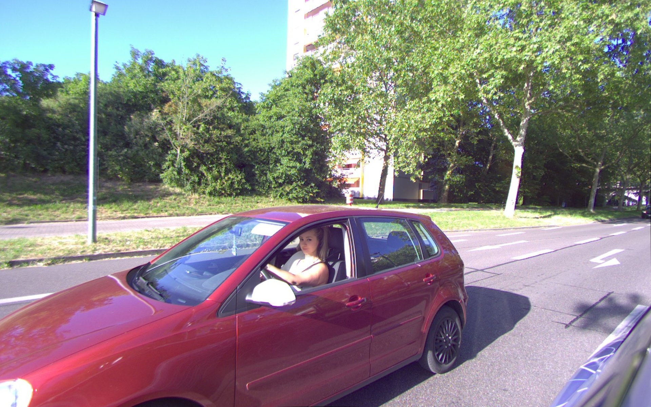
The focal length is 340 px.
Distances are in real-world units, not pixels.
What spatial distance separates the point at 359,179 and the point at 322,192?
27.7 m

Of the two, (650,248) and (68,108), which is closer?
(650,248)

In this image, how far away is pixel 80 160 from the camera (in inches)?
711

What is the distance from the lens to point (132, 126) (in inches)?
778

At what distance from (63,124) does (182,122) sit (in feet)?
20.5

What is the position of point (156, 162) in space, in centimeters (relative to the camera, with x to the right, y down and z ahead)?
(-953, -206, 1950)

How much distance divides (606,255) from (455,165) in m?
27.1

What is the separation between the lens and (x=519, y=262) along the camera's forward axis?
335 inches

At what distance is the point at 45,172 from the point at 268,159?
11883 mm

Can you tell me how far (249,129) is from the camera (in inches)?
890

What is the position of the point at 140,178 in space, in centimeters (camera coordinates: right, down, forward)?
(-1026, -114, 1916)

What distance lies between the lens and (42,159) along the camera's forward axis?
17329 millimetres

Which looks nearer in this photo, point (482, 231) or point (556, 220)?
point (482, 231)

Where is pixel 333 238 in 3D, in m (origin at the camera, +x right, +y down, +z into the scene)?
(0.15, 0.43, 3.94)

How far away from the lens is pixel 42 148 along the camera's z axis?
56.8 ft

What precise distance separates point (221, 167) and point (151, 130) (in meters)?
4.58

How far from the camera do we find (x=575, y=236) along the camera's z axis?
14741 millimetres

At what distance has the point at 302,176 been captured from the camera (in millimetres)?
22746

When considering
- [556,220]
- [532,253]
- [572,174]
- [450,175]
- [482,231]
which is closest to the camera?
[532,253]

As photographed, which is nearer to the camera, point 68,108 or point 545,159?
point 68,108

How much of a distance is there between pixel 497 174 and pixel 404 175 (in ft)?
37.5

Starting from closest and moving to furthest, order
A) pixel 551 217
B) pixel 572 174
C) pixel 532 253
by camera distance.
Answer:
pixel 532 253
pixel 551 217
pixel 572 174

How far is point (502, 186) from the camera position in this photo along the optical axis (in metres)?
40.6
